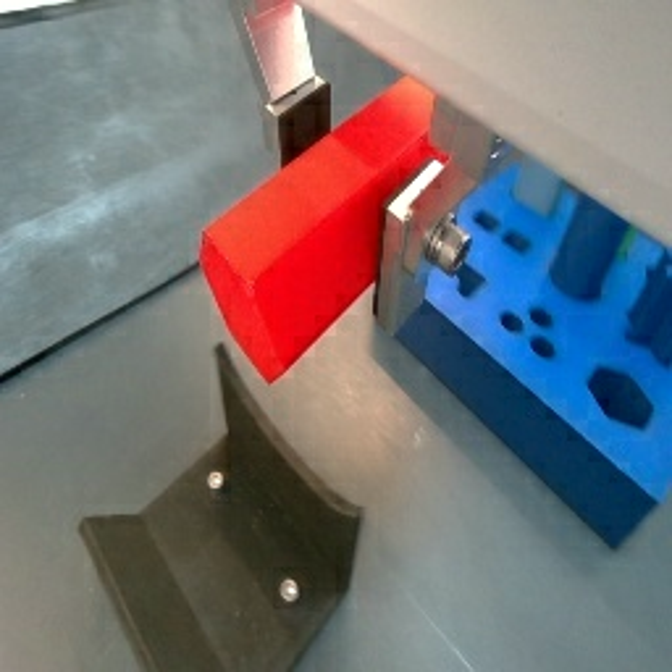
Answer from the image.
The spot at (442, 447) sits 31.5 centimeters from the camera.
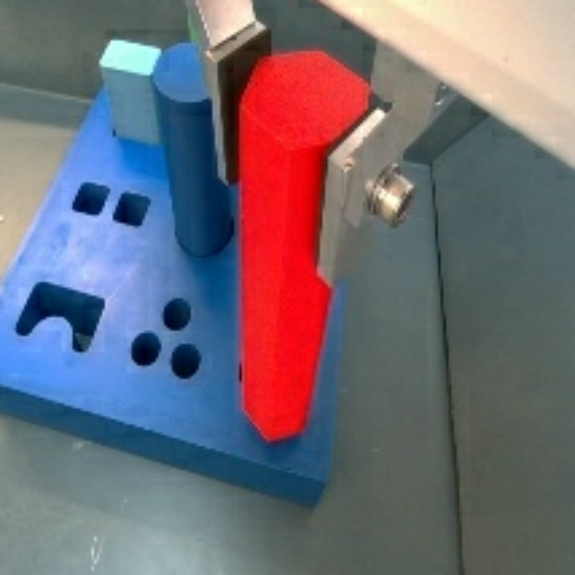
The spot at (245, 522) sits 27.3 centimeters from the camera.
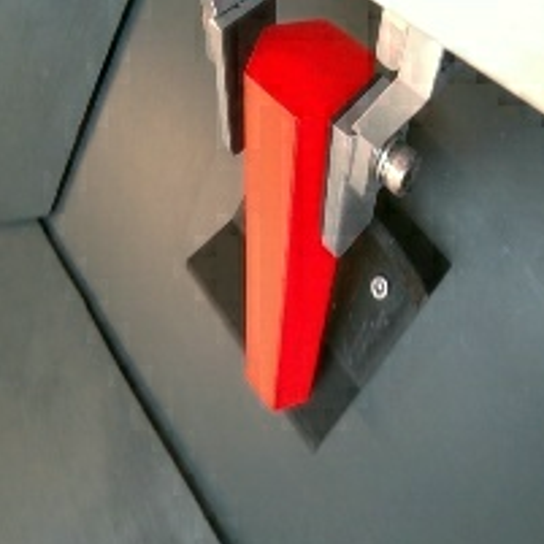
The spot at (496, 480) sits 23.3 centimeters from the camera.
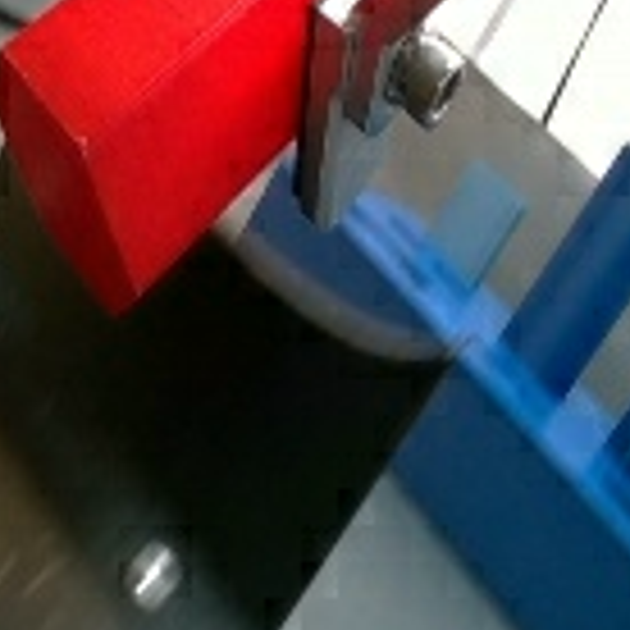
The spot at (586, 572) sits 28.9 centimeters from the camera.
